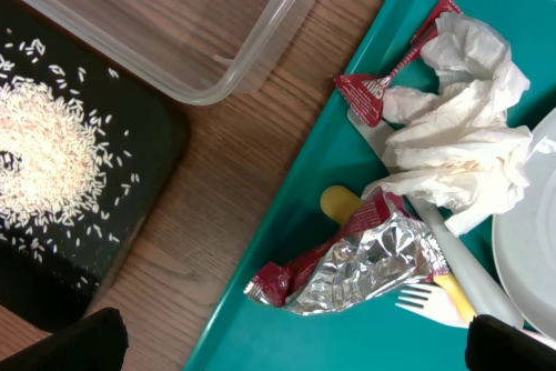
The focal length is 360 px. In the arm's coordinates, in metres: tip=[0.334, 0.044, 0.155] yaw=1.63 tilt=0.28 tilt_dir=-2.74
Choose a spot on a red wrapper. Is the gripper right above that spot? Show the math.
Red wrapper: at (361, 87)
Spot straight below the gripper: (318, 208)
Offset right in the image ≈ 0.024 m
Offset up in the image ≈ 0.077 m
Image right, in the arm's axes = (cos(yaw), sin(yaw)) = (cos(1.63), sin(1.63)) = (-0.059, 0.998)
Image up, in the arm's axes = (-sin(yaw), cos(yaw)) = (-0.998, -0.059)
Move = offset right * image right + offset up * image up = 0.024 * (-0.059, 0.998) + 0.077 * (-0.998, -0.059) = (-0.078, 0.019) m
Target = tip + move = (0.334, 0.044) + (-0.078, 0.019) = (0.256, 0.063) m
Distance to move = sqrt((-0.078)^2 + 0.019^2) = 0.080 m
Lined up (within 0.02 m)? 0.080 >= 0.02, so no
